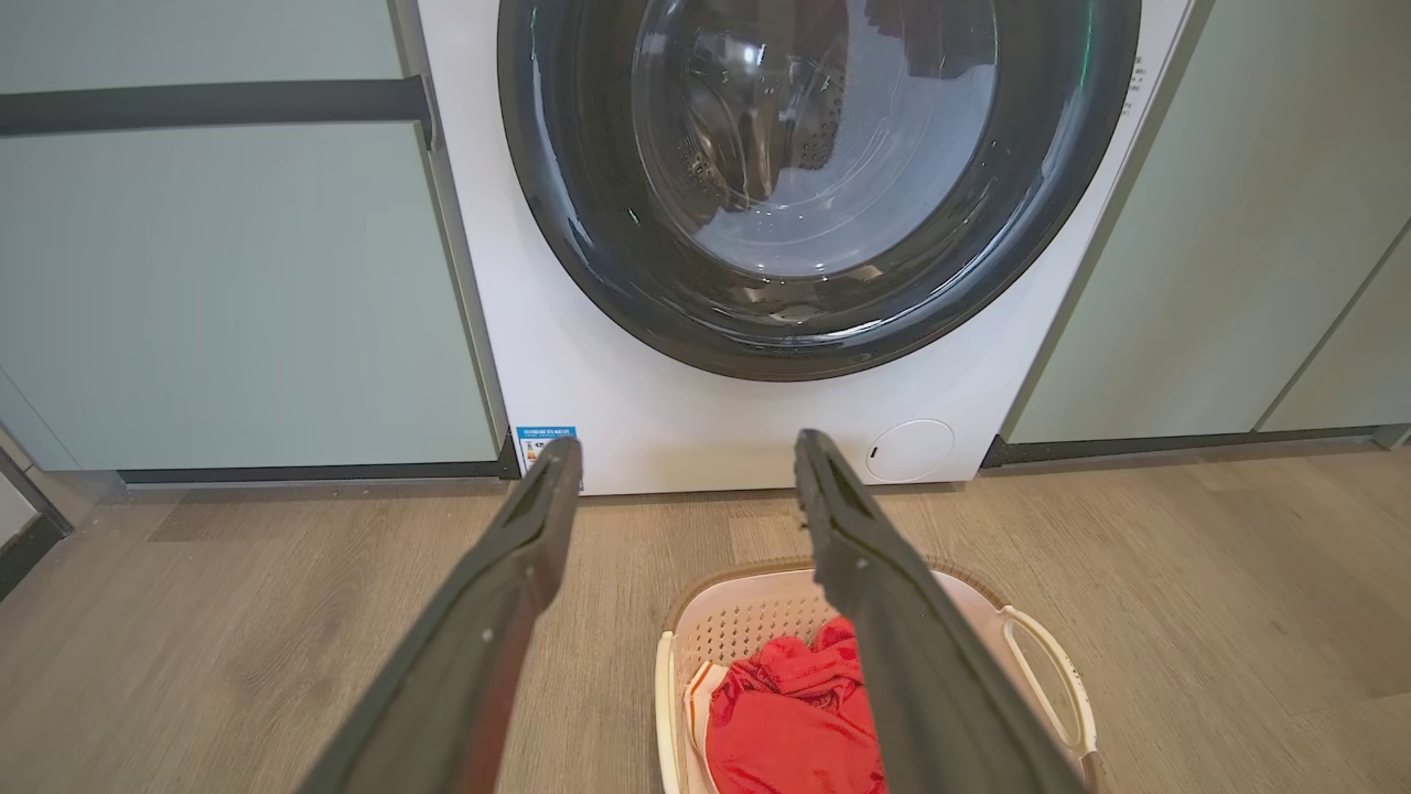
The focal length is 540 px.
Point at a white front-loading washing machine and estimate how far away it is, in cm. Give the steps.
Position in the image: (786, 183)
Edges: (470, 247), (1086, 247)
Apparent size = 1086 − 470 = 616 px
Actual size ≈ 59.8 cm
Depth = focal length × actual size / apparent size = 540 × 59.8 / 616 = 52.4 cm
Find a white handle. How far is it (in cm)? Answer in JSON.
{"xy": [1021, 619], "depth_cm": 42.8}
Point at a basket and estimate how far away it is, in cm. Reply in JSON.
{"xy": [762, 602], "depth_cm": 49.6}
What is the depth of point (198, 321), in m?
0.51
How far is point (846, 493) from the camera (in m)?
0.09
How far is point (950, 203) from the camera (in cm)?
48.2
